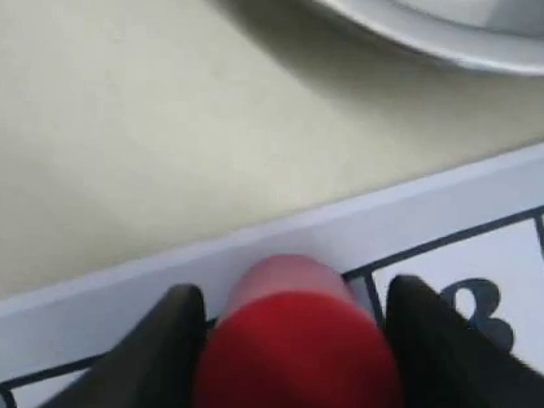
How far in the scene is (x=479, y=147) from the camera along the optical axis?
0.17m

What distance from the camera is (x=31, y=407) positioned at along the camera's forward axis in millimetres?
160

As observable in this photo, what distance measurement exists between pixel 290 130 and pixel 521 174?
6.2cm

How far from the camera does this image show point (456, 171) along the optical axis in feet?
0.55

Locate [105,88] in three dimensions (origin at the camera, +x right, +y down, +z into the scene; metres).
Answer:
(-0.042, -0.029, 0.161)

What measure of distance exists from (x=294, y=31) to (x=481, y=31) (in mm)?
55

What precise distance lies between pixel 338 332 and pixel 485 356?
0.02 meters

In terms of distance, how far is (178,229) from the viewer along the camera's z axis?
0.16 meters

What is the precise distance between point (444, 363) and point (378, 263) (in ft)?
0.27

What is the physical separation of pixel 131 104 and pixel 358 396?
0.315 ft

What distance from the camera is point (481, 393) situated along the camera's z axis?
0.08 metres

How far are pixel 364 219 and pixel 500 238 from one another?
3.6 centimetres

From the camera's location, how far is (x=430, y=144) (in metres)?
0.17

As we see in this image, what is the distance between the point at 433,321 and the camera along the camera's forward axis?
97mm

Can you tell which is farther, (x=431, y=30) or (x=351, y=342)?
(x=431, y=30)

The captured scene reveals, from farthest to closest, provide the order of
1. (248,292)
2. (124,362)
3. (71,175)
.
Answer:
1. (71,175)
2. (248,292)
3. (124,362)

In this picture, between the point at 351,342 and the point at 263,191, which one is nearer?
the point at 351,342

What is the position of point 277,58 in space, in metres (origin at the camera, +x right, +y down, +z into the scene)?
(0.002, -0.038, 0.165)

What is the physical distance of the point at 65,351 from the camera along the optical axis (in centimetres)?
16.1

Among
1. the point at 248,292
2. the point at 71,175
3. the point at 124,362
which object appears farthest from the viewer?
the point at 71,175

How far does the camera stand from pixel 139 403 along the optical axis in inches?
3.02

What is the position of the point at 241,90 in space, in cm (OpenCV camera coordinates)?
(-0.8, -3.0, 16.4)

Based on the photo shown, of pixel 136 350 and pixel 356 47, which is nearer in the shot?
pixel 136 350
